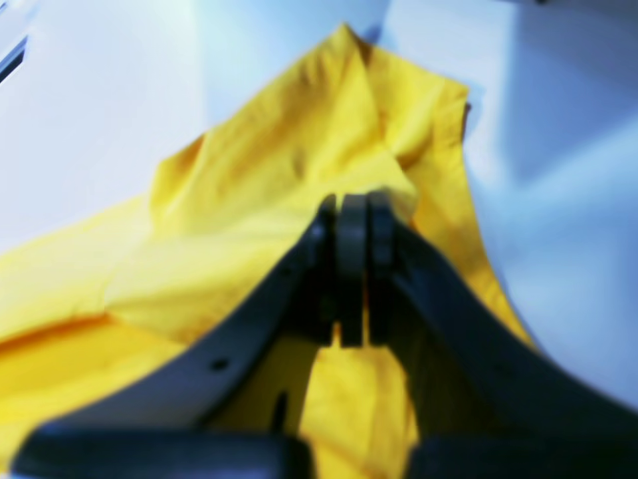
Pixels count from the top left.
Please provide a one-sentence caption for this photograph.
A dark gripper is positioned over a crumpled piece of yellow fabric on a pale surface.

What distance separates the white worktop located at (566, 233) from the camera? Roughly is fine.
7in.

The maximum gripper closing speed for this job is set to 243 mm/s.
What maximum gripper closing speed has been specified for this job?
The specified maximum gripper closing speed is 243 mm/s.

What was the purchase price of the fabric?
The photo cannot show that.

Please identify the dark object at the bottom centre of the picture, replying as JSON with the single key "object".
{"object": "robot gripper"}

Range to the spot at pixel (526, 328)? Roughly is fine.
About 7in.

